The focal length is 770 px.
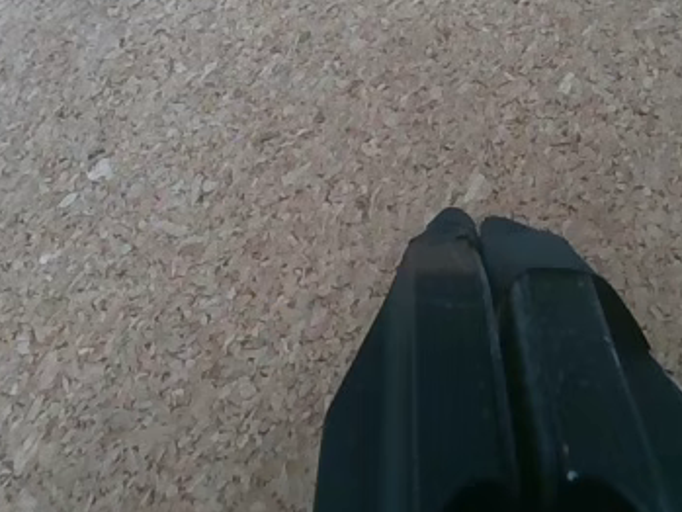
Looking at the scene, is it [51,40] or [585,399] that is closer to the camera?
[585,399]

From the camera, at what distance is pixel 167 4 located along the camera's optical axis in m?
0.150

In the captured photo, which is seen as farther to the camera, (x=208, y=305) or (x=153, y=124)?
(x=153, y=124)

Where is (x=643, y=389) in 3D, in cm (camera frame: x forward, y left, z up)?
(7.1, -2.8, -1.3)

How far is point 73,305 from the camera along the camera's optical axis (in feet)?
0.377

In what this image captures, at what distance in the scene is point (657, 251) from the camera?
100mm

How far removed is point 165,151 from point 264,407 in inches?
1.95

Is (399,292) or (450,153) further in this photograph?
(450,153)

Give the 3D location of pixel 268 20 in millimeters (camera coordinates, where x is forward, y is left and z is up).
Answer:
(141, 13, 44)

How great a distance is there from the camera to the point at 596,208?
0.346ft

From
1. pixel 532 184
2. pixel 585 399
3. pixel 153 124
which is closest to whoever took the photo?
pixel 585 399

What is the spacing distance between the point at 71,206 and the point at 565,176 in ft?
0.253

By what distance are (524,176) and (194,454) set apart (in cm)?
5.9

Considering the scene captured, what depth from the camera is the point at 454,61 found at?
0.126 m

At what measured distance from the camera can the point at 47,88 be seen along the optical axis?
0.142m

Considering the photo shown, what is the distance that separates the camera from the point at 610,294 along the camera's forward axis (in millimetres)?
82

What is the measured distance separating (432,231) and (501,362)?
3.2 cm

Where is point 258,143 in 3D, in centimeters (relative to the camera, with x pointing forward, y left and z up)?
(12.5, 1.3, 1.8)

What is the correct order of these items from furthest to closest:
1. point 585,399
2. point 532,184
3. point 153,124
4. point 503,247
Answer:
point 153,124 → point 532,184 → point 503,247 → point 585,399

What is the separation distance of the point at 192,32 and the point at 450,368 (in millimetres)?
99

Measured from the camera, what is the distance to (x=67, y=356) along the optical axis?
11.0 cm

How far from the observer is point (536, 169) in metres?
0.111

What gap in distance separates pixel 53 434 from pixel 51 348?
0.013m
